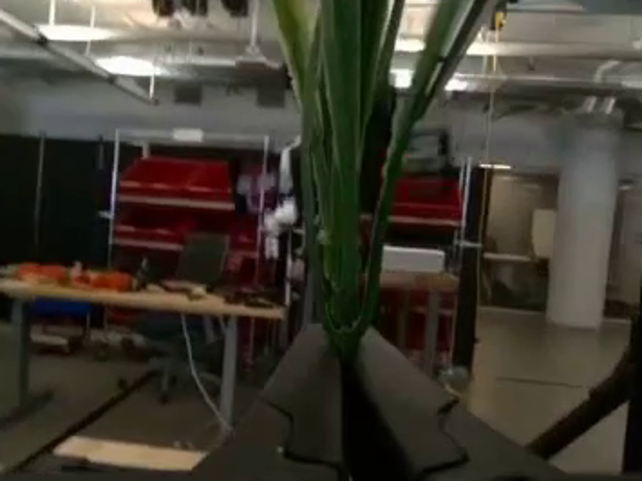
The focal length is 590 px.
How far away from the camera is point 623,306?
492.0 centimetres

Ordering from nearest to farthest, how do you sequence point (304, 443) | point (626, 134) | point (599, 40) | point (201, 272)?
point (304, 443) < point (201, 272) < point (599, 40) < point (626, 134)

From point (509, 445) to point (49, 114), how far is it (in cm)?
530.9

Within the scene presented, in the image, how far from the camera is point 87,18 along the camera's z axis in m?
4.56

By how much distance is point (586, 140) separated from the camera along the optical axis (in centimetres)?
494.4

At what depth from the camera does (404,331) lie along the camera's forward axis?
11.384 feet

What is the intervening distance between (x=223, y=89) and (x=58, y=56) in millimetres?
1350

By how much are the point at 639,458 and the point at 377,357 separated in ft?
2.30

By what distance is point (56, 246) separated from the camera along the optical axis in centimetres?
455.9

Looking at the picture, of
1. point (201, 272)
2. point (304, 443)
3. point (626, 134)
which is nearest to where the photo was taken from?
point (304, 443)

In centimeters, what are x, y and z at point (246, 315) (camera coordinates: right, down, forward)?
(-36.3, 36.5, 282.3)

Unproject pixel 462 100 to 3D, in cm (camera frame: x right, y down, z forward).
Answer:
(116.0, -115.7, 492.2)

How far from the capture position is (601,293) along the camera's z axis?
194.50 inches

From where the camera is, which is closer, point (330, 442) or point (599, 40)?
point (330, 442)

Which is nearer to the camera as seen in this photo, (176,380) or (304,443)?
(304,443)

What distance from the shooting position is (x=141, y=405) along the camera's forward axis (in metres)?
3.39

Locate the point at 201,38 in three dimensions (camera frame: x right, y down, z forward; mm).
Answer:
(-953, -1599, 4642)

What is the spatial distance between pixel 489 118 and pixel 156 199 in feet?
9.14

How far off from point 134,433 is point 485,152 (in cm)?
349.6

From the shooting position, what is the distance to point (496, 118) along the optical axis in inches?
194.67

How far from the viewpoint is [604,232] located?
4938 millimetres

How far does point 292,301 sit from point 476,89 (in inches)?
114.38

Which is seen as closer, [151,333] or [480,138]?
[151,333]
